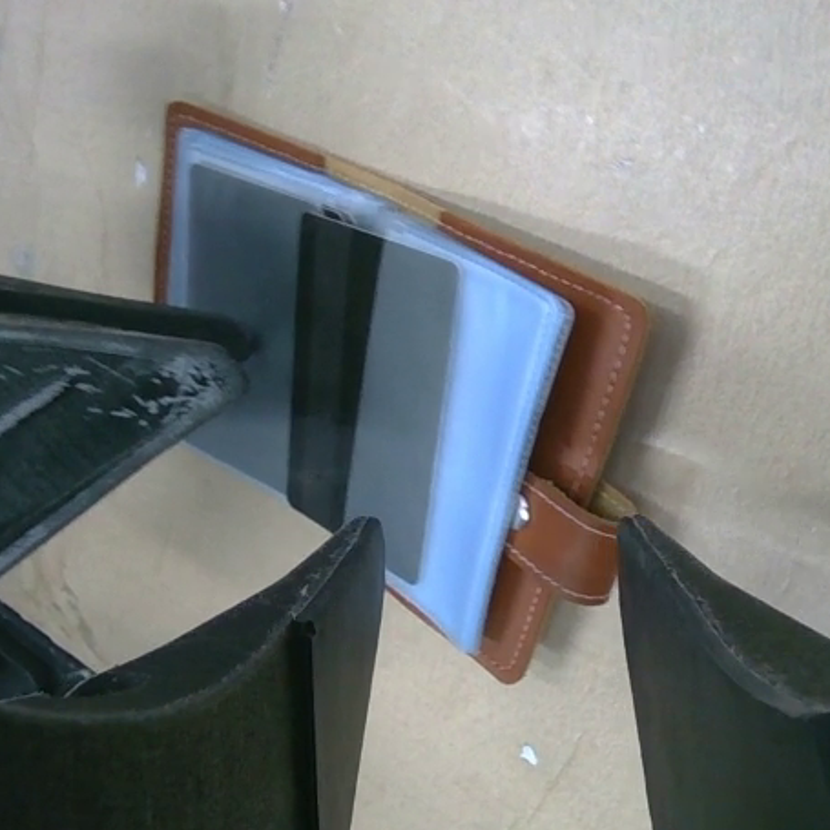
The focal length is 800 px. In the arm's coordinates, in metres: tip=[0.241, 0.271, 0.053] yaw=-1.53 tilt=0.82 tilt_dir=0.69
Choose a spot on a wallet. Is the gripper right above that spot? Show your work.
Wallet: at (553, 564)
Going straight down, the gripper lands at: (558, 498)
Gap right in the image ≈ -0.001 m
Gap up in the image ≈ -0.015 m
Image right, in the arm's axes = (cos(yaw), sin(yaw)) = (cos(-1.53), sin(-1.53)) = (0.041, -0.999)
Image up, in the arm's axes = (-sin(yaw), cos(yaw)) = (0.999, 0.041)
Move = gap right × image right + gap up × image up = -0.001 × (0.041, -0.999) + (-0.015) × (0.999, 0.041) = (-0.015, 0.000) m
Goal = tip + move = (0.241, 0.271) + (-0.015, 0.000) = (0.226, 0.271) m
Distance to move = √((-0.015)² + 0.000²) = 0.015 m
Lined up (within 0.02 m)? 0.015 < 0.02, so yes
